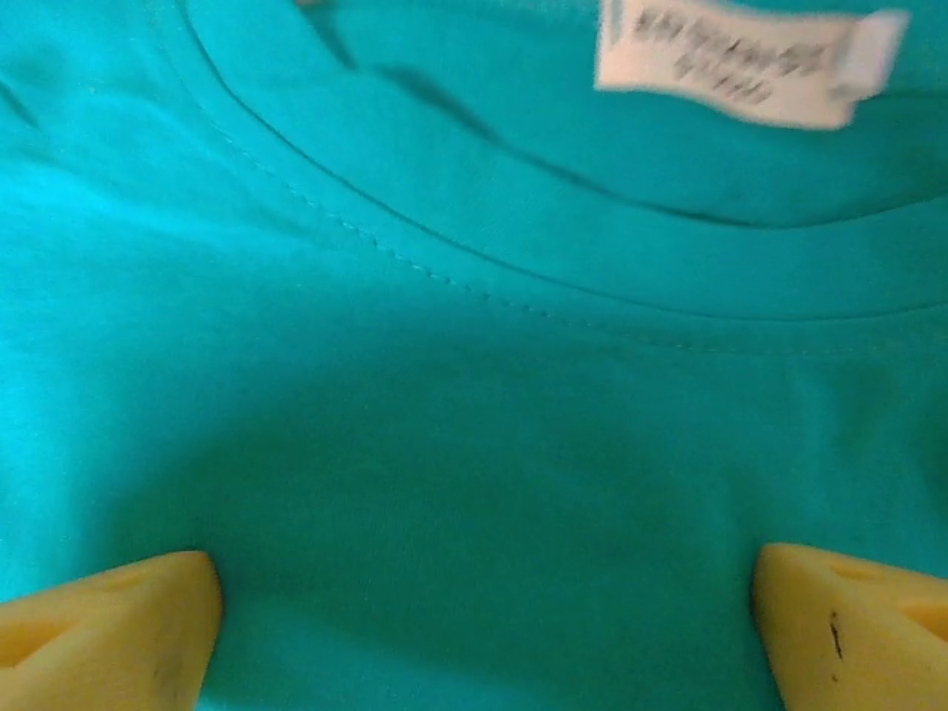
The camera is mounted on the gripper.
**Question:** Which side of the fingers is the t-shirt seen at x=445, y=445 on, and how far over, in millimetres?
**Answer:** left 7 mm

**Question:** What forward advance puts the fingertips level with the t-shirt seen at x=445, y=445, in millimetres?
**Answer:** 11 mm

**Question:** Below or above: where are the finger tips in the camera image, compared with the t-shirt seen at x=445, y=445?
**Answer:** below

